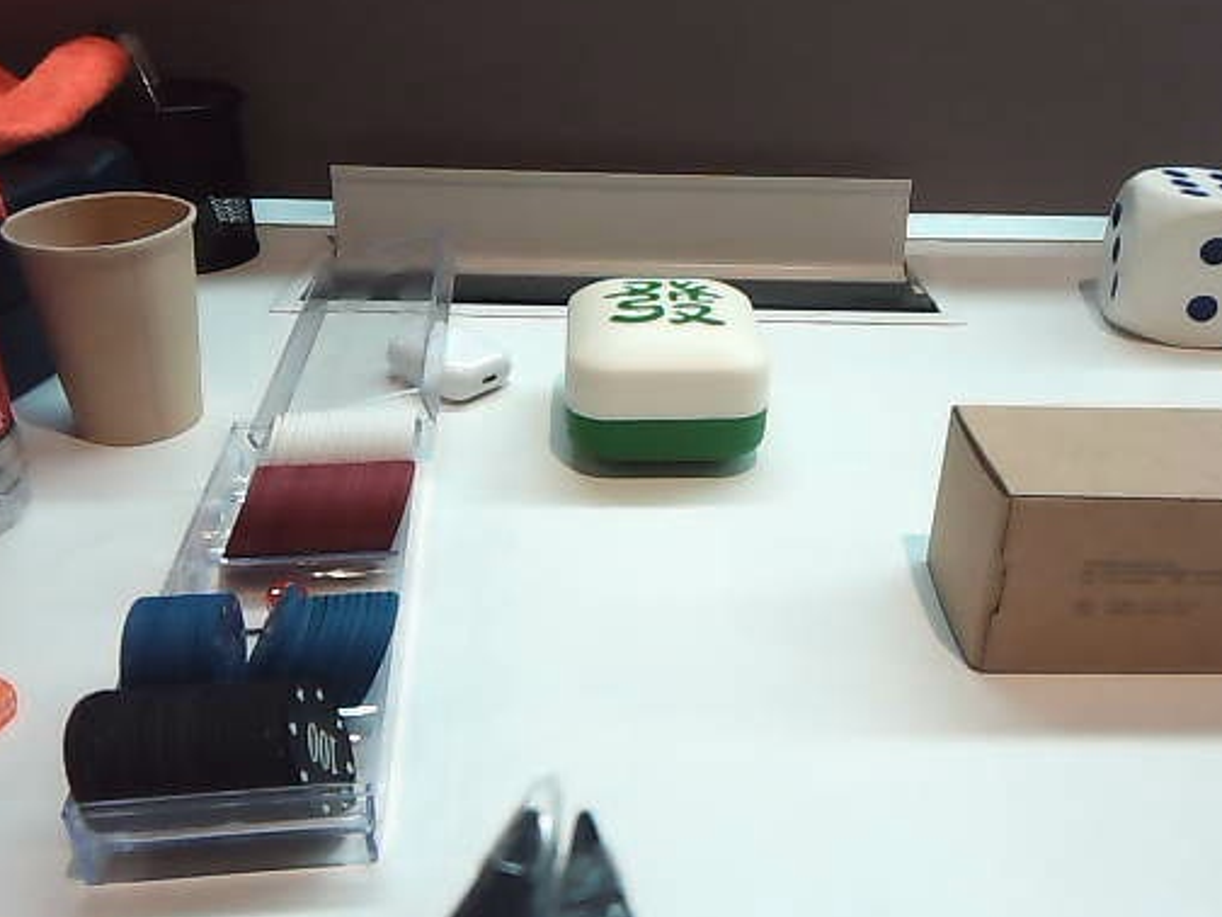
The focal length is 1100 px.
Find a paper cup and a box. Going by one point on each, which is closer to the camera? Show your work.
Paper cup: at (107, 260), depth: about 43.6 cm
Box: at (1109, 539), depth: about 34.2 cm
Compare the depths: 34.2 < 43.6
Answer: box
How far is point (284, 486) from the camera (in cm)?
38.7
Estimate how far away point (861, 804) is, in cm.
31.3
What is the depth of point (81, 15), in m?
0.679
